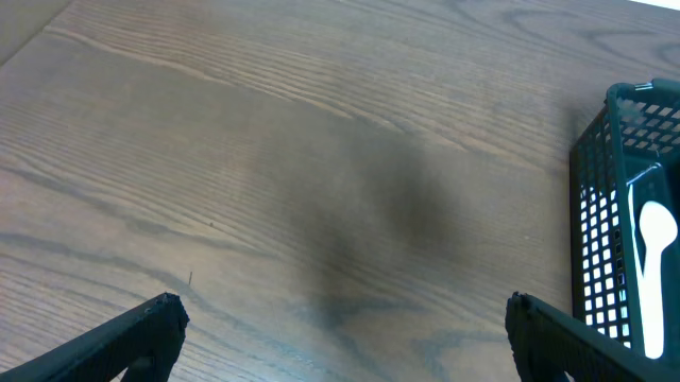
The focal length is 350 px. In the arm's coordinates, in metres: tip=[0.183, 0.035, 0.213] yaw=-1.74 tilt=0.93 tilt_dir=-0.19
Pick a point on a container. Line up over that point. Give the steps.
Container: pixel (645, 143)
Spot straight below the gripper: (334, 350)
Error right in the image ≈ 0.329 m
Error up in the image ≈ 0.201 m
Image right, in the arm's axes = (cos(yaw), sin(yaw)) = (cos(-1.74), sin(-1.74)) = (-0.168, -0.986)
Image up, in the arm's axes = (-sin(yaw), cos(yaw)) = (0.986, -0.168)
Move = error right · image right + error up · image up = 0.329 · (-0.168, -0.986) + 0.201 · (0.986, -0.168) = (0.143, -0.358) m
New position = tip + move = (0.183, 0.035) + (0.143, -0.358) = (0.326, -0.323) m
Length of the move = √(0.143² + (-0.358)²) = 0.386 m
Already lined up (within 0.02 m)? 0.386 ≥ 0.02, so no
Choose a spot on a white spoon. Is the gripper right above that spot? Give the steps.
White spoon: pixel (657, 221)
Spot straight below the gripper: (334, 350)
Error right in the image ≈ 0.326 m
Error up in the image ≈ 0.121 m
Image right, in the arm's axes = (cos(yaw), sin(yaw)) = (cos(-1.74), sin(-1.74)) = (-0.168, -0.986)
Image up, in the arm's axes = (-sin(yaw), cos(yaw)) = (0.986, -0.168)
Move = error right · image right + error up · image up = 0.326 · (-0.168, -0.986) + 0.121 · (0.986, -0.168) = (0.065, -0.342) m
New position = tip + move = (0.183, 0.035) + (0.065, -0.342) = (0.248, -0.307) m
Length of the move = √(0.065² + (-0.342)²) = 0.348 m
Lined up (within 0.02 m)? 0.348 ≥ 0.02, so no
